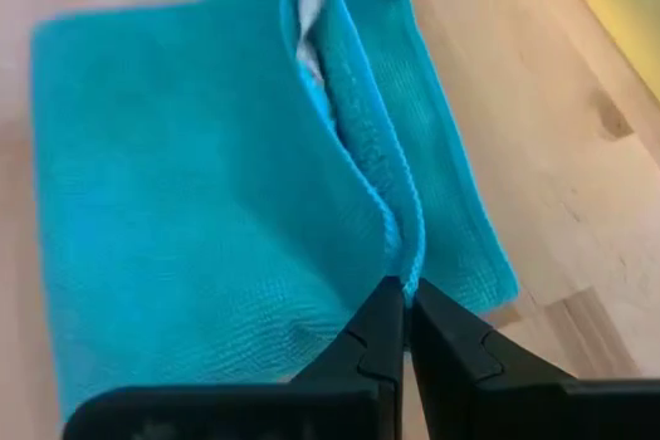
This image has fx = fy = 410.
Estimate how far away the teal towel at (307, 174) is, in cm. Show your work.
Real span ≈ 15.0 cm
Edge pixels: (41, 219), (461, 149)
Span in pixels = √((461 - 41)² + (219 - 149)²) = 426 px
Depth = focal length · real span / span in pixels = 410 · 15.0 / 426 = 14.4 cm
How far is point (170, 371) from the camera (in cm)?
12.6
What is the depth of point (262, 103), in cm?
15.1
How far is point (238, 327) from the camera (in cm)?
12.7
